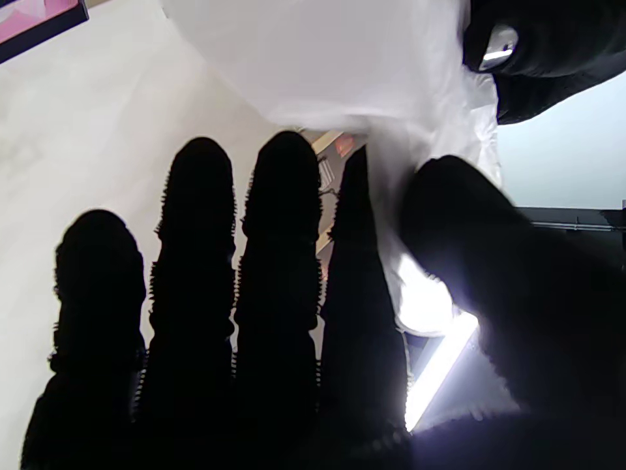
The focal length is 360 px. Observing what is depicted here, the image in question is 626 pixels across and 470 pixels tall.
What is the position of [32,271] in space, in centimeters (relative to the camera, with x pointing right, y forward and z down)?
(-46.2, 53.2, 6.1)

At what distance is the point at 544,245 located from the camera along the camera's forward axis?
0.068 metres

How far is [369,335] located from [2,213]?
0.641m

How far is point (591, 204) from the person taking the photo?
2.670m

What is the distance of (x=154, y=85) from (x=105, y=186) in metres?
0.206

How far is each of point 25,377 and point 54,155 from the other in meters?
0.379

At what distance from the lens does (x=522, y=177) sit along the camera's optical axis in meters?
2.661

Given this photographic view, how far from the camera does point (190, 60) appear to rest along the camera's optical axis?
660mm

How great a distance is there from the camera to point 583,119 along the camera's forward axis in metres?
2.139

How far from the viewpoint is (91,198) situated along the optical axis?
0.578 meters

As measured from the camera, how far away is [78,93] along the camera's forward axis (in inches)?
21.44

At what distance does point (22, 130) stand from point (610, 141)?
2713 millimetres

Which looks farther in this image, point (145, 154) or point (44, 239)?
point (145, 154)

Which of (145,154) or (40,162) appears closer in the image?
(40,162)

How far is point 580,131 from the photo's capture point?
221.3 centimetres

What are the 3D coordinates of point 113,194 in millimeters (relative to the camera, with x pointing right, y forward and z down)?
(-360, 600, -74)
